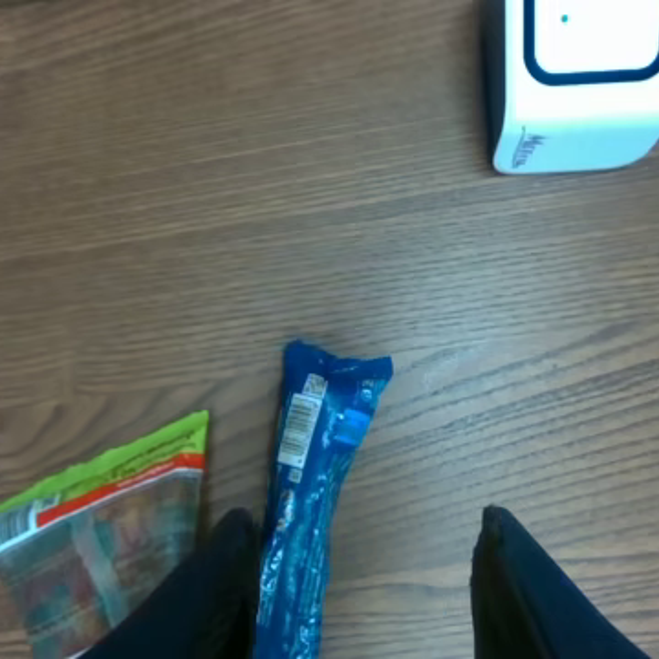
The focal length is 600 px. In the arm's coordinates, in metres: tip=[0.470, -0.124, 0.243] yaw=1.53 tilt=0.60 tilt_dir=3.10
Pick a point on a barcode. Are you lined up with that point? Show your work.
Barcode: pixel (304, 405)
Where the gripper would land if lowered vertically: (355, 454)
Gap right in the image ≈ -0.027 m
Gap up in the image ≈ 0.026 m
Image right, in the arm's axes = (cos(yaw), sin(yaw)) = (cos(1.53), sin(1.53)) = (0.041, 0.999)
Image up, in the arm's axes = (-sin(yaw), cos(yaw)) = (-0.999, 0.041)
Move = gap right × image right + gap up × image up = -0.027 × (0.041, 0.999) + 0.026 × (-0.999, 0.041) = (-0.027, -0.026) m
Goal = tip + move = (0.470, -0.124) + (-0.027, -0.026) = (0.443, -0.150) m
Distance to move = √((-0.027)² + (-0.026)²) = 0.037 m
Lined up (within 0.02 m)? 0.037 ≥ 0.02, so no
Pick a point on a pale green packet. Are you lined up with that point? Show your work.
Pale green packet: pixel (88, 539)
Where the gripper would land if lowered vertically: (355, 454)
Gap right in the image ≈ -0.134 m
Gap up in the image ≈ -0.043 m
Image right, in the arm's axes = (cos(yaw), sin(yaw)) = (cos(1.53), sin(1.53)) = (0.041, 0.999)
Image up, in the arm's axes = (-sin(yaw), cos(yaw)) = (-0.999, 0.041)
Move = gap right × image right + gap up × image up = -0.134 × (0.041, 0.999) + (-0.043) × (-0.999, 0.041) = (0.037, -0.136) m
Goal = tip + move = (0.470, -0.124) + (0.037, -0.136) = (0.507, -0.260) m
Distance to move = √(0.037² + (-0.136)²) = 0.141 m
Lined up (within 0.02 m)? 0.141 ≥ 0.02, so no
